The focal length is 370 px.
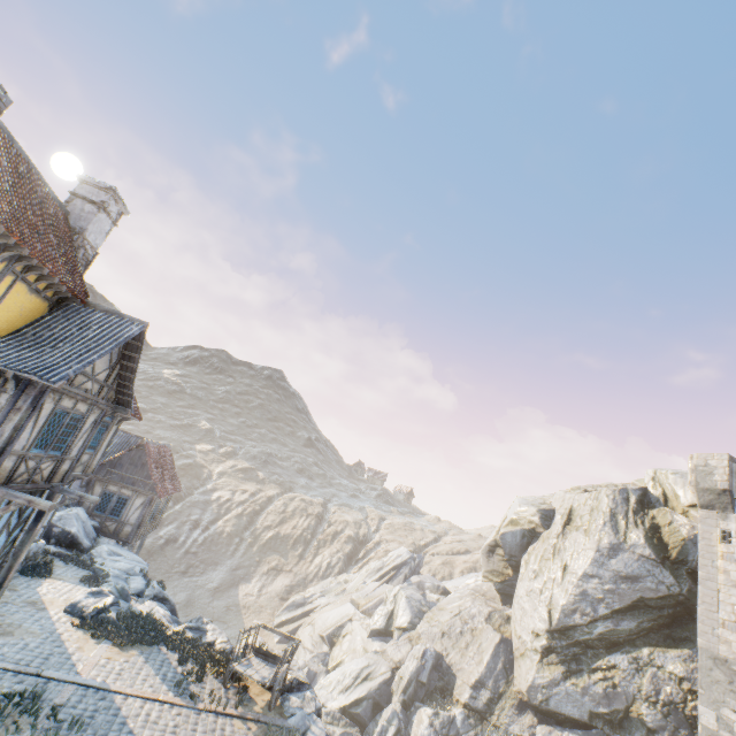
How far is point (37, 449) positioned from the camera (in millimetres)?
10859

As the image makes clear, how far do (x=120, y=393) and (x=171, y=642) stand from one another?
924 cm

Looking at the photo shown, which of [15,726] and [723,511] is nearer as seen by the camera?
[15,726]

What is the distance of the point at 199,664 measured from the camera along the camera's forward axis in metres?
12.6

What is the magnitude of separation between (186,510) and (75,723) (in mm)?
48037

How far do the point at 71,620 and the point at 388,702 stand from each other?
23.7m

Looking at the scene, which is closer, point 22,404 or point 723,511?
point 22,404

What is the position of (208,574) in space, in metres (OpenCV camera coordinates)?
(-18.67, 24.19, 43.12)

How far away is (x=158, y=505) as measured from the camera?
2556 centimetres

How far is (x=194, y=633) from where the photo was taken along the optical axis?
14.3 m

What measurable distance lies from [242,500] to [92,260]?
52.5 m

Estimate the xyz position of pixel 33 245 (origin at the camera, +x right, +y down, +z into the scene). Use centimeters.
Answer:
(-904, -331, 995)

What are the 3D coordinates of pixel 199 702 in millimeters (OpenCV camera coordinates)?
(-4900, 9716, 10703)

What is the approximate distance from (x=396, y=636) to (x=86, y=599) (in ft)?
85.6

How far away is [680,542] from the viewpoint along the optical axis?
21.5m

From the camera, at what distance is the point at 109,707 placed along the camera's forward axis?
945 centimetres

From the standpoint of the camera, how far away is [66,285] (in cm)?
1148

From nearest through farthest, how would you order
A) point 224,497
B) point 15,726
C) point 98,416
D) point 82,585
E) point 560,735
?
1. point 15,726
2. point 98,416
3. point 82,585
4. point 560,735
5. point 224,497

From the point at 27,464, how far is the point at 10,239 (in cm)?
624

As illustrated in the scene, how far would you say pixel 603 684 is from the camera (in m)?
20.3

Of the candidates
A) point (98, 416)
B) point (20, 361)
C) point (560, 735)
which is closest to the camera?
point (20, 361)

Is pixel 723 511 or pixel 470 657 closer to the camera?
pixel 723 511

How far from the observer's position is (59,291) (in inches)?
464
